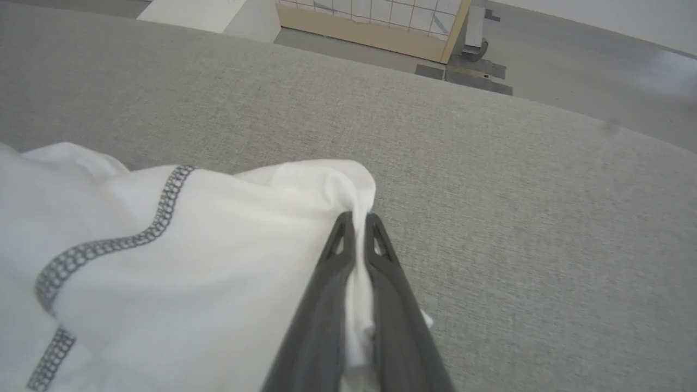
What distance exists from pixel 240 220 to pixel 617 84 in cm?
105.0

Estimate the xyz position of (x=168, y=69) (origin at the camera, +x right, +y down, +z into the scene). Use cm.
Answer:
(-14.7, -10.4, 21.4)

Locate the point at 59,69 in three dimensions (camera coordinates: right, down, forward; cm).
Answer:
(-24.6, -10.8, 21.3)

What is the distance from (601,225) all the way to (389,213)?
14.4cm

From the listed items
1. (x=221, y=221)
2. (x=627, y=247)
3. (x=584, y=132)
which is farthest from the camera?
(x=584, y=132)

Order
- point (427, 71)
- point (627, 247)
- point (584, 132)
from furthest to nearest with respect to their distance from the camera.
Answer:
point (427, 71) → point (584, 132) → point (627, 247)

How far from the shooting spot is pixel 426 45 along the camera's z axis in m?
0.678

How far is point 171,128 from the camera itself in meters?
0.188

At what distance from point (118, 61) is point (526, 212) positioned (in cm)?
33.8

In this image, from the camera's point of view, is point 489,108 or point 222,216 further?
point 489,108

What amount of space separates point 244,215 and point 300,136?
7.5 centimetres

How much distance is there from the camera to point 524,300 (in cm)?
15.0

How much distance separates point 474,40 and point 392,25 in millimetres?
206

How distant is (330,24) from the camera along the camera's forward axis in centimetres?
70.7

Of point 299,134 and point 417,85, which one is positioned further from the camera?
point 417,85

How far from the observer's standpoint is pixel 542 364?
0.137 m

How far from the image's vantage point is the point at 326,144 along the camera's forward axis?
18.7cm

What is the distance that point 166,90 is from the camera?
0.203m

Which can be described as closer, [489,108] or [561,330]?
[561,330]

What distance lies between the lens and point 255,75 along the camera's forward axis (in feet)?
0.703

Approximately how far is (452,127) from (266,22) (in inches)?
27.27

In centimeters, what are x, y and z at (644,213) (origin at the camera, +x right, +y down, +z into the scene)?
(21.0, 1.2, 18.0)

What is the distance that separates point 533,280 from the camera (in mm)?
155
